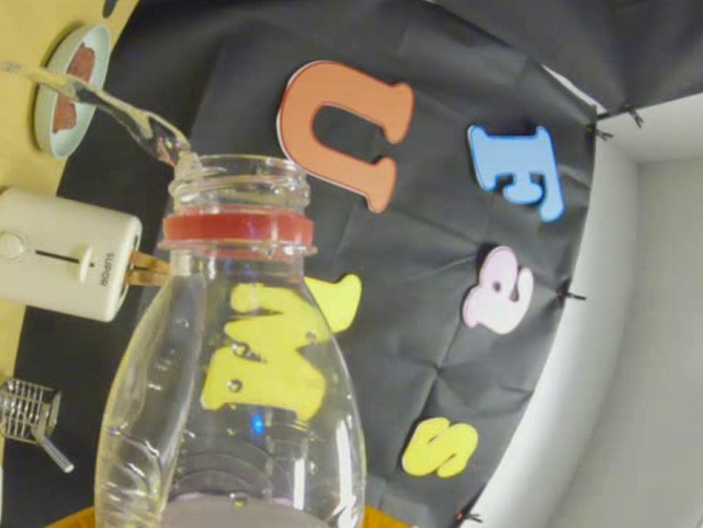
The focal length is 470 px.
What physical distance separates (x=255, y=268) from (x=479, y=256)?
1144mm

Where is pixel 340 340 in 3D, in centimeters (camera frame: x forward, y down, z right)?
(99.0, 18.5, -2.1)

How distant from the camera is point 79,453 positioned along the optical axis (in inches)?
27.87

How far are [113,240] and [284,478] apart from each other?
439 mm

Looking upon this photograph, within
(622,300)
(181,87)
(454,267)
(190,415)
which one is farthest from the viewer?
(622,300)

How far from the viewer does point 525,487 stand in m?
1.55

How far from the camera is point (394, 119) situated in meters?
1.00

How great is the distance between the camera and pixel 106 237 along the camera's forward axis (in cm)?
43.8

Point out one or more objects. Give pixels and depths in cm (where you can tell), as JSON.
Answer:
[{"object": "white boxy appliance", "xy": [59, 254], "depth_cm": 41.0}, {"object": "little wire rack", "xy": [23, 408]}, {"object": "thin stream", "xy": [101, 107]}, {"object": "clear plastic bottle", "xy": [230, 414]}]

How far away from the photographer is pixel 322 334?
94 mm

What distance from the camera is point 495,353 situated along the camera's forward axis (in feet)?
4.11

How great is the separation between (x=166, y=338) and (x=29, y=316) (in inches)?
29.90

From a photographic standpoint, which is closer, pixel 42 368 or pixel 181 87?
pixel 42 368

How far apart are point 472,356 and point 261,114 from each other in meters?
0.85

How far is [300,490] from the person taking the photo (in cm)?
7.8

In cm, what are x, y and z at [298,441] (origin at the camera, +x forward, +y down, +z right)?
(8.1, 3.8, -0.9)

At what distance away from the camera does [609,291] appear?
5.570 feet

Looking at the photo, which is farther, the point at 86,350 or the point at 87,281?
the point at 86,350
